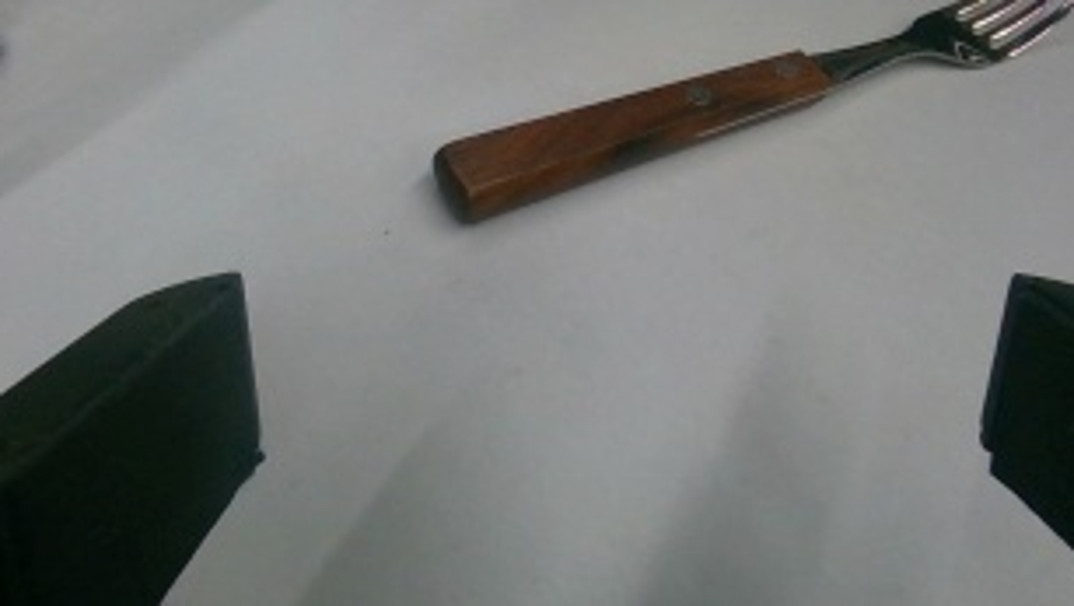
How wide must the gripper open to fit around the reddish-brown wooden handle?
1.4 cm

